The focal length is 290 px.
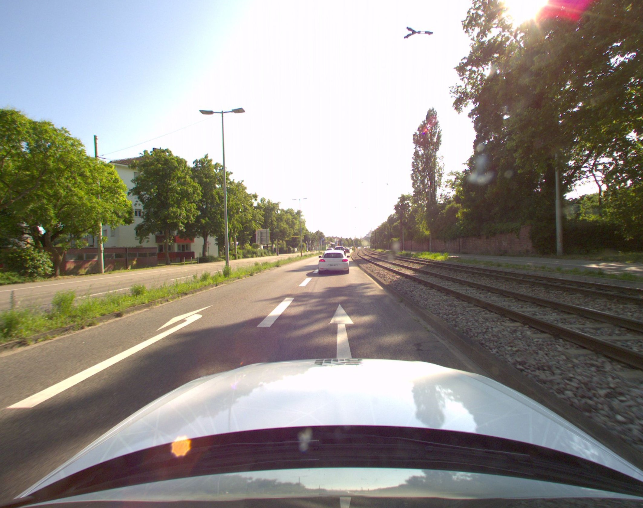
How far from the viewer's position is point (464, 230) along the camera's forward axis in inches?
1247

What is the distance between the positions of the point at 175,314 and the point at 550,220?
94.7 ft

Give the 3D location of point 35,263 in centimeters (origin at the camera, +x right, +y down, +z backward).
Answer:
(-1653, 51, -1788)

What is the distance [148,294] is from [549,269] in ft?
48.3

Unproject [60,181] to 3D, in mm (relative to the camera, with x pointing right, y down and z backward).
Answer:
(-14858, -4094, -17377)

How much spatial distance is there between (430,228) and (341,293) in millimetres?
39477

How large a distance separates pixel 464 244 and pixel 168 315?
33834 millimetres

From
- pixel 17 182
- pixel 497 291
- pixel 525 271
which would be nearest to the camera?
pixel 497 291

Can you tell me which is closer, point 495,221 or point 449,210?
point 495,221

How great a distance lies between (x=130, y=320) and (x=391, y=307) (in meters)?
5.75

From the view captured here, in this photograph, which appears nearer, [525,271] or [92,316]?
[92,316]

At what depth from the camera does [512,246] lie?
912 inches

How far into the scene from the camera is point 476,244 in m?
30.4

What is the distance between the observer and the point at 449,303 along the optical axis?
6.59 m

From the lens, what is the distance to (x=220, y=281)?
12997 millimetres

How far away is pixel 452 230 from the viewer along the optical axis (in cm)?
3554

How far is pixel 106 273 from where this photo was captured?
2258cm

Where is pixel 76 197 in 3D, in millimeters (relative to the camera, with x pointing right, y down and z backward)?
(-16137, -3709, -20165)

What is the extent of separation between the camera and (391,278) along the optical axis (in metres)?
11.9

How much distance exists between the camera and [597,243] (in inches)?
761

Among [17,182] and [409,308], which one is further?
[17,182]

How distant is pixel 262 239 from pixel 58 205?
4090 centimetres

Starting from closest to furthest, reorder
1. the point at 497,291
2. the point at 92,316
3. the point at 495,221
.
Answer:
the point at 92,316 → the point at 497,291 → the point at 495,221
